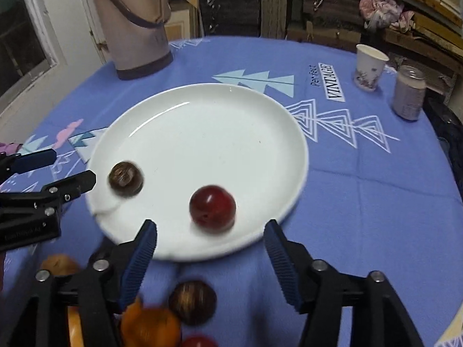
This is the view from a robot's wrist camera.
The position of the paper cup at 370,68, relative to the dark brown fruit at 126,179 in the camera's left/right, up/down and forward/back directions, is 398 mm to the right, 205 mm up and 65 mm forward.
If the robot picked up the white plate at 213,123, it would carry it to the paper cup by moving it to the right in the frame.
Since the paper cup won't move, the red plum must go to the right in the image to meet it.
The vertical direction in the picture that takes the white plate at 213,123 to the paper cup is up.
